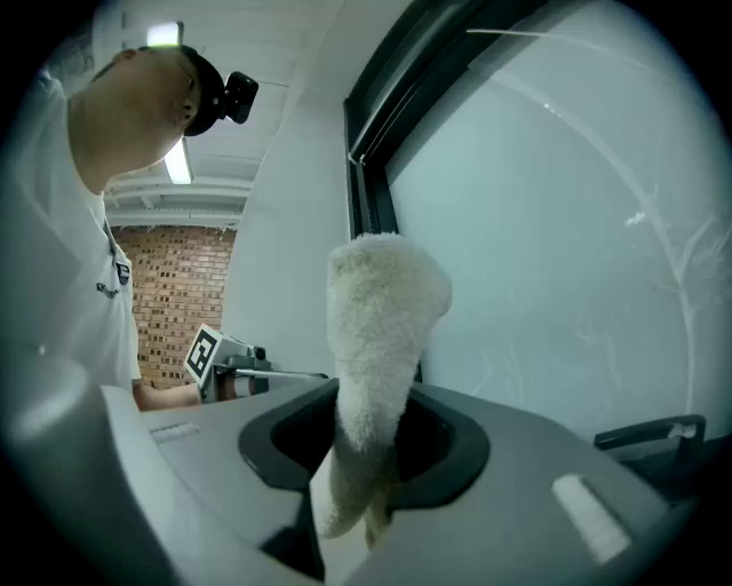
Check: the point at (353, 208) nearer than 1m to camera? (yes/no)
Yes
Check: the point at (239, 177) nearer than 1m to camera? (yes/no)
No
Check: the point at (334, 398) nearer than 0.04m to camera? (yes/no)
No
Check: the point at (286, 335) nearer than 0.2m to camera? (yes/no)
No
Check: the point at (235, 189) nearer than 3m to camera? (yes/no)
Yes
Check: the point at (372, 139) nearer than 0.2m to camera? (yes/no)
No
